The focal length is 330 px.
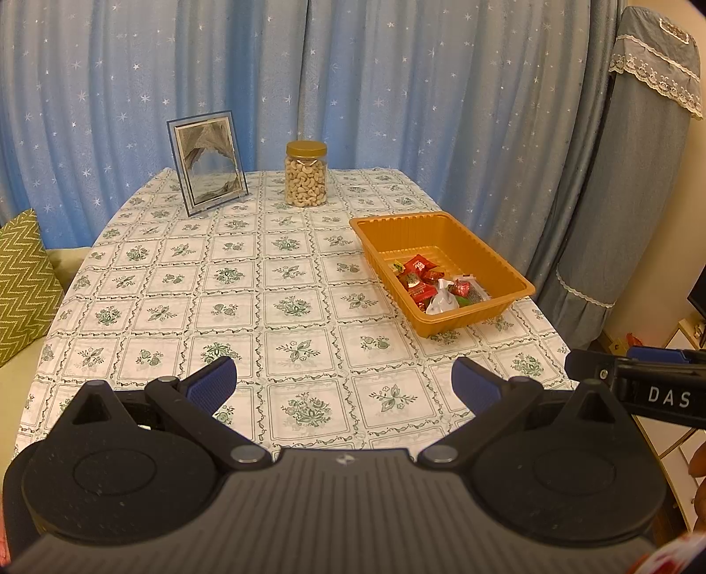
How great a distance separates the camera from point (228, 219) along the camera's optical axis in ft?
2.208

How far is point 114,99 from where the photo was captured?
71.4cm

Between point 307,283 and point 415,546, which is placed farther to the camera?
point 307,283

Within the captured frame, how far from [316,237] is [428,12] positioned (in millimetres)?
849

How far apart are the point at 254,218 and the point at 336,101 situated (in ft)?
1.738

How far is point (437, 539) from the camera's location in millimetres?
38

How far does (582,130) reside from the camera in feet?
3.370

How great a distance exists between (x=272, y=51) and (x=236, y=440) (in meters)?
0.954

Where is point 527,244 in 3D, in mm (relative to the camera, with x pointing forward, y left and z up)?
(1381, -858, 163)

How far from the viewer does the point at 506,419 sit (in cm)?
7.1

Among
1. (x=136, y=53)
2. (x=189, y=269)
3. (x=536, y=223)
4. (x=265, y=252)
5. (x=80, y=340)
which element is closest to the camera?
(x=80, y=340)

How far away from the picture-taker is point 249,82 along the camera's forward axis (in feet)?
2.745

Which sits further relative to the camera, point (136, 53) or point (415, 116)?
point (415, 116)

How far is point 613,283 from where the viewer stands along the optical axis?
1.099 metres

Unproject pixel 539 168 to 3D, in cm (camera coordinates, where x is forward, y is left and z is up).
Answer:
(119.1, -84.2, 48.0)

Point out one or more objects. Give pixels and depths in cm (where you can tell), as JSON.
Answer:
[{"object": "green floral tablecloth", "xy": [247, 282], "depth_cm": 51.4}, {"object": "green zigzag cushion", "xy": [22, 282]}, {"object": "orange tray", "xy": [521, 282], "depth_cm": 45.7}]

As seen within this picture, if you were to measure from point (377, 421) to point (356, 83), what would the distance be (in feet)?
3.116

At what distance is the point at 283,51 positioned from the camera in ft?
2.423
